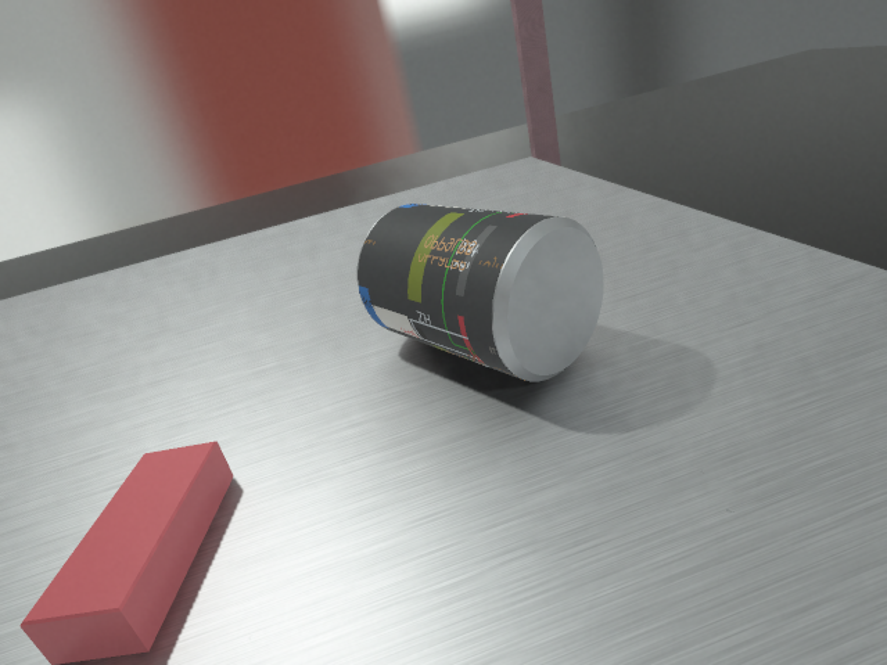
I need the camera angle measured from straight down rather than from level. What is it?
64°

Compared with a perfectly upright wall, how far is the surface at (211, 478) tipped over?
0°

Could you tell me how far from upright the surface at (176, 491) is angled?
89°

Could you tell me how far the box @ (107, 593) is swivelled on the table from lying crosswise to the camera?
90°

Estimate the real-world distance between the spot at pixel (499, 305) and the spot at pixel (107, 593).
16.5 cm

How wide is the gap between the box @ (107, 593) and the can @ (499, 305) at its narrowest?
10.2 cm

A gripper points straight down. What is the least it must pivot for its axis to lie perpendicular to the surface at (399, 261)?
53°

